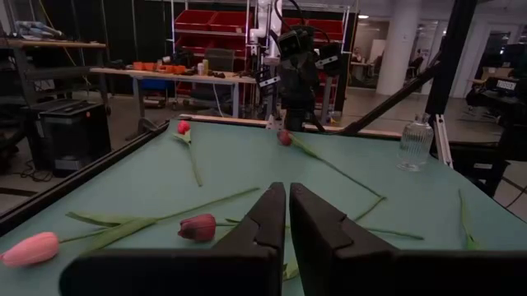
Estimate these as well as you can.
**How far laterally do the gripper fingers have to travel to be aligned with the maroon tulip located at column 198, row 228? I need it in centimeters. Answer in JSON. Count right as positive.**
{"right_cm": -9.3}

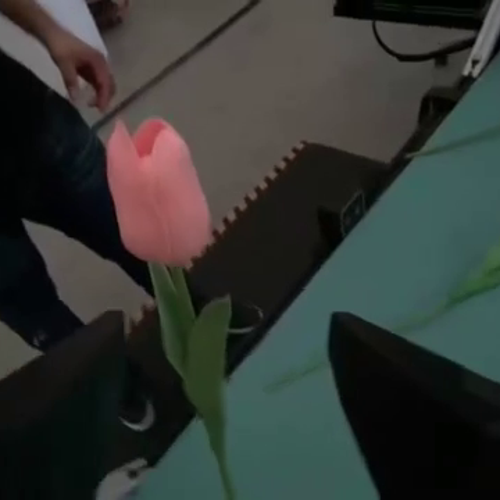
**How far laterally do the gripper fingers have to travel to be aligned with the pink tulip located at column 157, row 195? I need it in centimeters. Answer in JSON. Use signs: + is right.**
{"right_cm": -2.0}

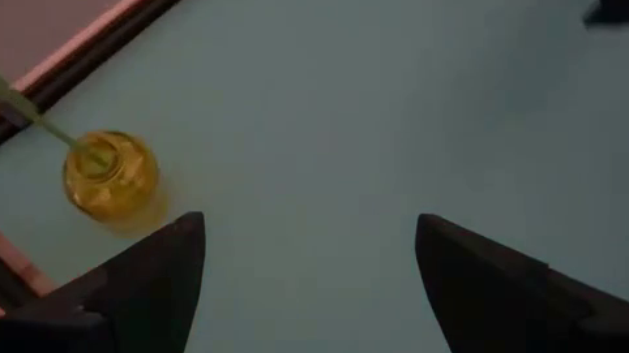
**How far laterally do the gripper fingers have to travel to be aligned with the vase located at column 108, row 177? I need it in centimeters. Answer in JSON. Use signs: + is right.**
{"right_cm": -12.4}

